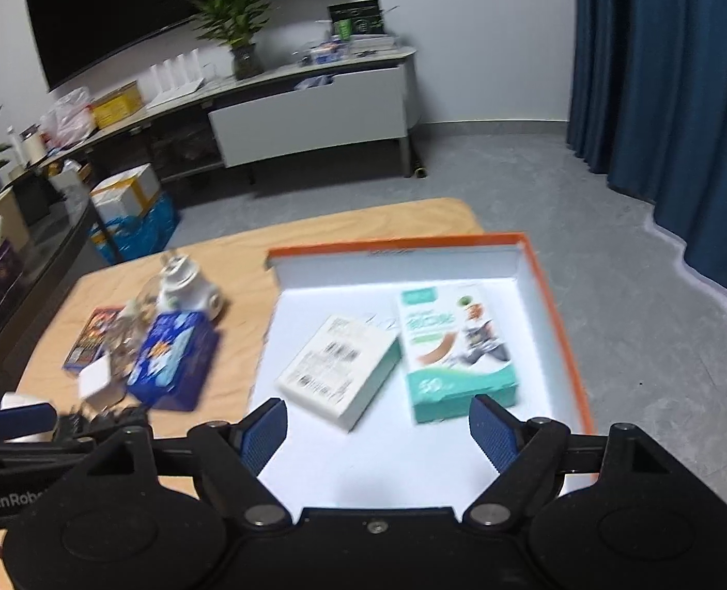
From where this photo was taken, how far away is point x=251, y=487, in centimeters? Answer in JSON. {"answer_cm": 6.4}
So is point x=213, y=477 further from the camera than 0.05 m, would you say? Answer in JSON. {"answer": true}
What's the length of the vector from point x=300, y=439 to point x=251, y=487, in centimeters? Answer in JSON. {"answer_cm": 20.3}
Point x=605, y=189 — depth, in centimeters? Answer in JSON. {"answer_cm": 117.5}
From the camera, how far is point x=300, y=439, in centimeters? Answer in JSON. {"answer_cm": 25.5}
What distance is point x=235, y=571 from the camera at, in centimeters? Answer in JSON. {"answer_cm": 4.2}
